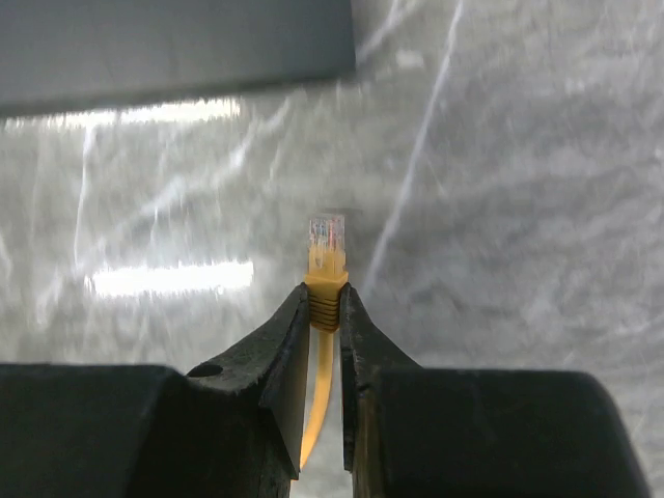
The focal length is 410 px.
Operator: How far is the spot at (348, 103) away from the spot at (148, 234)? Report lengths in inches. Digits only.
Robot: 3.3
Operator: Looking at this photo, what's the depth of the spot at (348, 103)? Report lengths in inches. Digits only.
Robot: 5.4
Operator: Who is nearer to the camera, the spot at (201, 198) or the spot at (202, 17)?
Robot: spot at (202, 17)
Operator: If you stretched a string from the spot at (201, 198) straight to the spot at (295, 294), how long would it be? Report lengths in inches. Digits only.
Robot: 1.9
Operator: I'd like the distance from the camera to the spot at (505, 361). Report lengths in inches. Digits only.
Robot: 6.6
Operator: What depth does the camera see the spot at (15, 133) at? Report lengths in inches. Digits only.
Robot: 5.2
